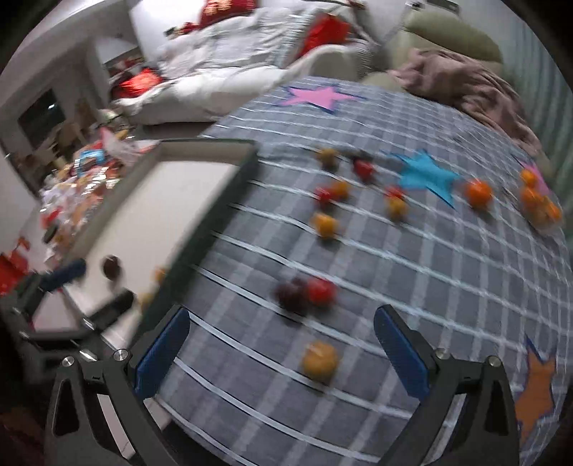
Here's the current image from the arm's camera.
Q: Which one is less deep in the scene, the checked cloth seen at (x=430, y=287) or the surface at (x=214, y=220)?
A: The checked cloth seen at (x=430, y=287)
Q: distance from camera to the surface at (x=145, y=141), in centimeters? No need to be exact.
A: ~184 cm
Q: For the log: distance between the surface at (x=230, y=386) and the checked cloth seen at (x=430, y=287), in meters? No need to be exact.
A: ~0.19 m
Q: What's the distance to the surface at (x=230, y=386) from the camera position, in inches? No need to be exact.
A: ~6 in
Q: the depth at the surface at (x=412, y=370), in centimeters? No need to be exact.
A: ~6 cm
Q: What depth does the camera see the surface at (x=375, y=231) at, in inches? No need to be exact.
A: ~8 in
